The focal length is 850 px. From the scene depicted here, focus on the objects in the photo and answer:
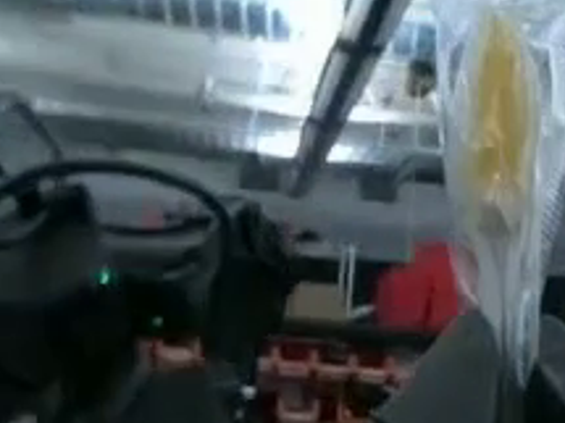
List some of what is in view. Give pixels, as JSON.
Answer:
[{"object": "wrapped toothbrush", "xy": [497, 122]}]

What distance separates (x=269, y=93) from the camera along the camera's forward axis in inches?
185.78

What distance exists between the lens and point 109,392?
39.2 cm

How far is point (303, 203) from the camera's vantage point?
4.765 meters

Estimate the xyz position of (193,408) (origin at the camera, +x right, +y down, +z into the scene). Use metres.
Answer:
(-0.036, 0.084, 0.372)

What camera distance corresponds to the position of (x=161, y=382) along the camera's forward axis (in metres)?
0.380

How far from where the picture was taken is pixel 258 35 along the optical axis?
13.666ft

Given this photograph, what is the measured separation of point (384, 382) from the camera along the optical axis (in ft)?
7.357

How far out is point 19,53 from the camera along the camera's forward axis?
177.40 inches

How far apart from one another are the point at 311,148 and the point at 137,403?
14.531 ft

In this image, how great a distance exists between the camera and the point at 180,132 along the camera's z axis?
190.91 inches

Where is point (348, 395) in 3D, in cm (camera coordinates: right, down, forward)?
(18.1, 48.6, 224.4)
